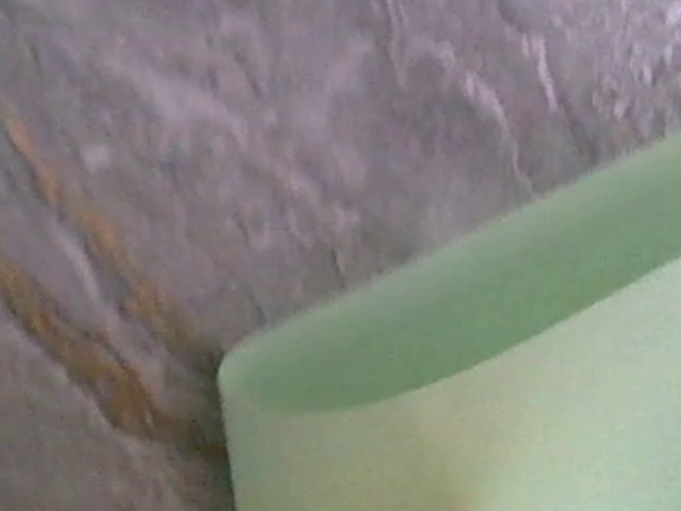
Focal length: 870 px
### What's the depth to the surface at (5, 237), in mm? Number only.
60

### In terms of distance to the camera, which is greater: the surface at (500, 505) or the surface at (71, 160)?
surface at (500, 505)

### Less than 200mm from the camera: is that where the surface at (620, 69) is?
yes

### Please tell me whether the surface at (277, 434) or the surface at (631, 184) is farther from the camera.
surface at (631, 184)

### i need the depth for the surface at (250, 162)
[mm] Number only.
69

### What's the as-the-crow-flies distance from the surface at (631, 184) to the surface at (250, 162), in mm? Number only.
52

